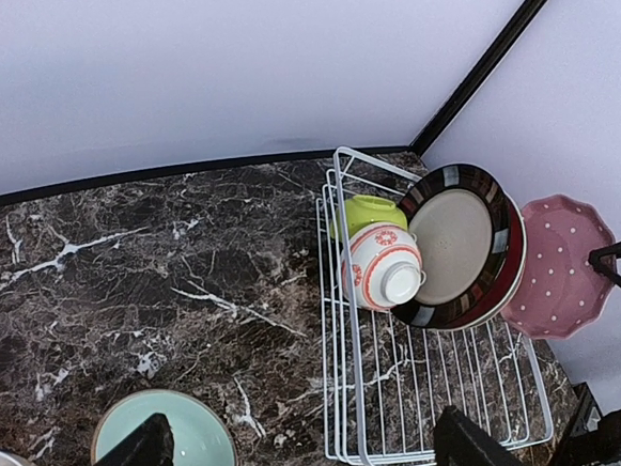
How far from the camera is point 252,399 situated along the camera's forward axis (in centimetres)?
36.0

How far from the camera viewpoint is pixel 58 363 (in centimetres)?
28.5

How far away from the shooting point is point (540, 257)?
0.438 meters

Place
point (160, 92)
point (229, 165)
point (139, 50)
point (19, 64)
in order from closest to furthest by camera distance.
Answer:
point (19, 64)
point (139, 50)
point (160, 92)
point (229, 165)

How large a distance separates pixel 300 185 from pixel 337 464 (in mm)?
415

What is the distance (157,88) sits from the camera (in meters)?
0.399

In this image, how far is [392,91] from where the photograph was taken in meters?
0.667

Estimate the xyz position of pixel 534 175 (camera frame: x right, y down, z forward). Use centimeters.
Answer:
(49.6, -12.7, 70.1)

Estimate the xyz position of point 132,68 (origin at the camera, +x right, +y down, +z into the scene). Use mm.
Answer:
(-202, -188, 356)

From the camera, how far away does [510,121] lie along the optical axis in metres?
0.721

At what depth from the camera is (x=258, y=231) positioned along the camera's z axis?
1.636 feet

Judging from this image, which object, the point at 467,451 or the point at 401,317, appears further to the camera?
the point at 401,317

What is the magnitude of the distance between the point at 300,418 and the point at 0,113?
1.564 feet

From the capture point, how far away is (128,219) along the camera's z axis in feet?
1.373

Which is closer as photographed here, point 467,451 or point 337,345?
point 467,451

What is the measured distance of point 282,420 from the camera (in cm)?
35.8

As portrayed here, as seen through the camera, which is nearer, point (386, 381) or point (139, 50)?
point (139, 50)

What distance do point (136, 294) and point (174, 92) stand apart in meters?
0.251

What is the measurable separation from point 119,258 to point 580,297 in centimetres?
56.8

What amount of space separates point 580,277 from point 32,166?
0.714 m

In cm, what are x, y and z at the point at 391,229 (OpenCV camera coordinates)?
(9.5, -0.4, 42.4)

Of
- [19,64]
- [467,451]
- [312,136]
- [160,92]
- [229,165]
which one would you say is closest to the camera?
[467,451]

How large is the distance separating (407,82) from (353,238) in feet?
1.360
